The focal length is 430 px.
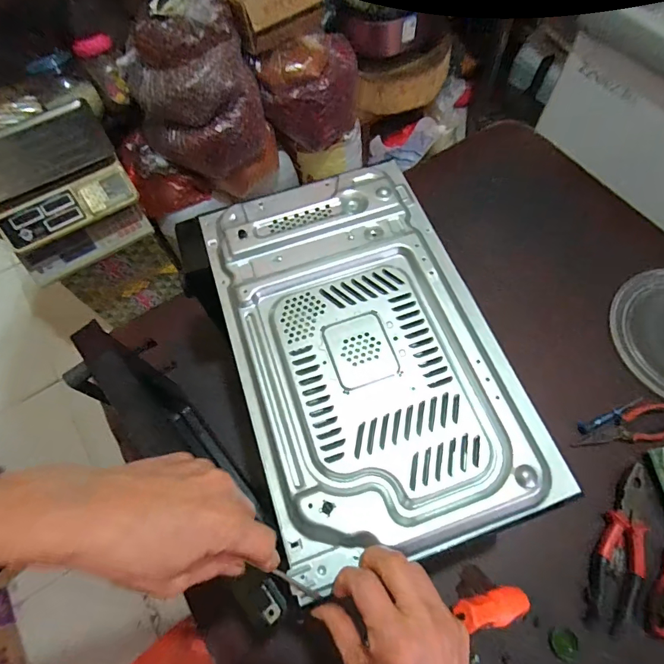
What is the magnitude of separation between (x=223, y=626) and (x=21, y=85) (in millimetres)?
1583

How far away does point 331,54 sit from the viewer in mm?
1220

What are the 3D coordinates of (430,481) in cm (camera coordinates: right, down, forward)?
(8.6, 13.0, 37.6)

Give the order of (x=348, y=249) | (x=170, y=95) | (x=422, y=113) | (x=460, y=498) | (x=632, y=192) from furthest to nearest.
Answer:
(x=422, y=113), (x=632, y=192), (x=170, y=95), (x=348, y=249), (x=460, y=498)

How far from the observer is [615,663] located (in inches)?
19.93

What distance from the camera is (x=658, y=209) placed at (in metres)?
1.204

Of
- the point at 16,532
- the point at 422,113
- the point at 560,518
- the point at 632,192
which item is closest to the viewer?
the point at 16,532

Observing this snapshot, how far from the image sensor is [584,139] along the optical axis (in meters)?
1.181

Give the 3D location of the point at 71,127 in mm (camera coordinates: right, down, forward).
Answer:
(-704, -553, 1166)

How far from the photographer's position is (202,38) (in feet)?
3.423

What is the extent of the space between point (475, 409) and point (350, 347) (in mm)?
132

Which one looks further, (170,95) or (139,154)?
(139,154)

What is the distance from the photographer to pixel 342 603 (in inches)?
13.59

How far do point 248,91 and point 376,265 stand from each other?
0.917 m

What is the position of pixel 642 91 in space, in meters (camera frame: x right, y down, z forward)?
(0.781, -0.605, 1.085)

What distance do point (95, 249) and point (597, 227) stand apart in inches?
47.94

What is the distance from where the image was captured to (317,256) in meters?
0.492

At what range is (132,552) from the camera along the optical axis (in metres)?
0.254

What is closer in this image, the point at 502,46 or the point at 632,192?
the point at 632,192

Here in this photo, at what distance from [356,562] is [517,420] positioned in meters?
0.188

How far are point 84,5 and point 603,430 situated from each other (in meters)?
1.579

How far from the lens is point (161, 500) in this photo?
0.271 metres

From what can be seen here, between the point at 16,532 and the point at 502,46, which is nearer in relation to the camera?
the point at 16,532
